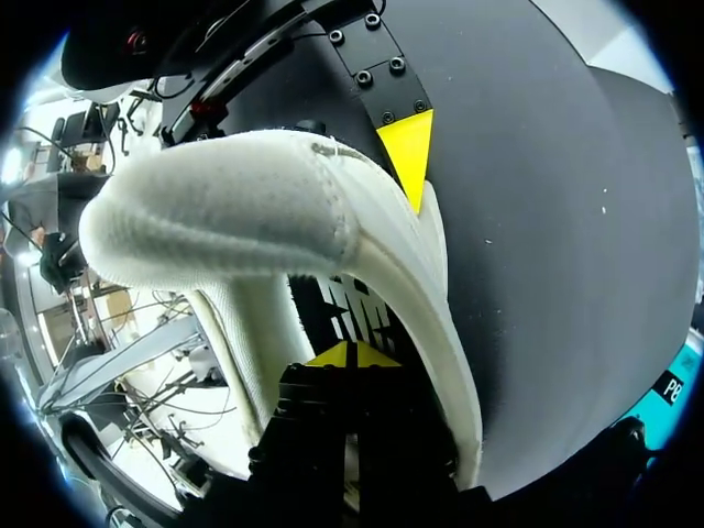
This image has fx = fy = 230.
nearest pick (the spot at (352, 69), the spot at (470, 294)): the spot at (352, 69)
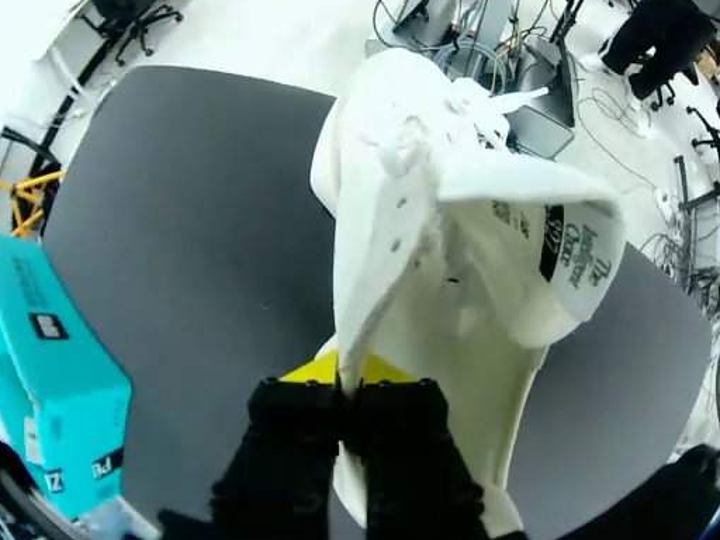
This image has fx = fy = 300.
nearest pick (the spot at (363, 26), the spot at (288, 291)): the spot at (288, 291)
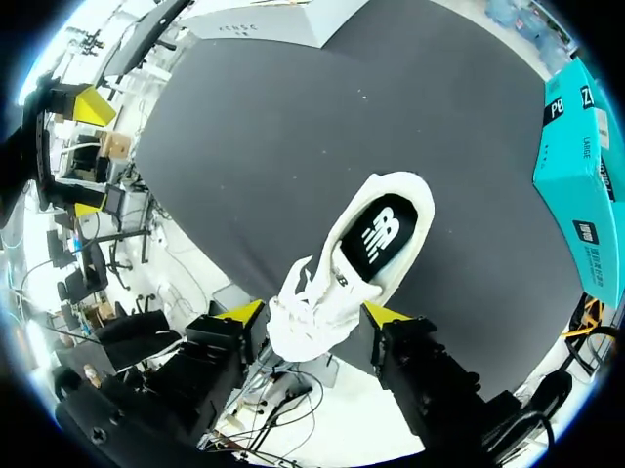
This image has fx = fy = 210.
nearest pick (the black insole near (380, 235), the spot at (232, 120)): the black insole near (380, 235)
